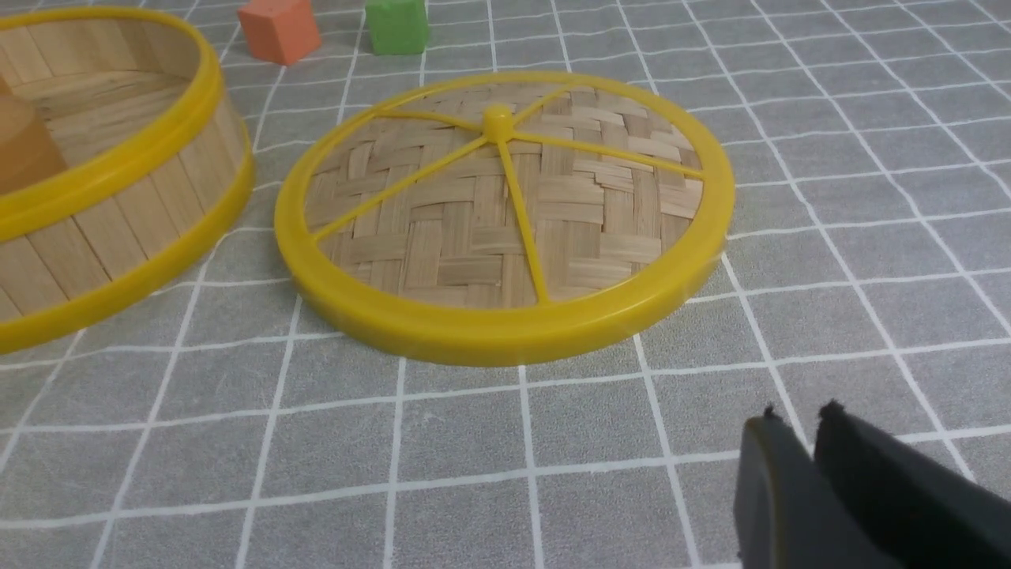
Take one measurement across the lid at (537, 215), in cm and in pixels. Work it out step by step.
Actual size ≈ 21.2 cm
Endpoints: (278, 243), (734, 195)
Size in pixels = √((734 - 278)² + (243 - 195)²) = 459 px
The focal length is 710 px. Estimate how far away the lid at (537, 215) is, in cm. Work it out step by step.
Distance from the camera = focal length × actual size / size in pixels = 710 × 21.2 / 459 = 32.8 cm
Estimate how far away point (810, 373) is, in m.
0.28
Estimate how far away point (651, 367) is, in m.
0.28
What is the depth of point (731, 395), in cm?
27.1
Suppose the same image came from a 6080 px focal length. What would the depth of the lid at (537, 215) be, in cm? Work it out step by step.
Distance from the camera = focal length × actual size / size in pixels = 6080 × 21.2 / 459 = 280.8 cm
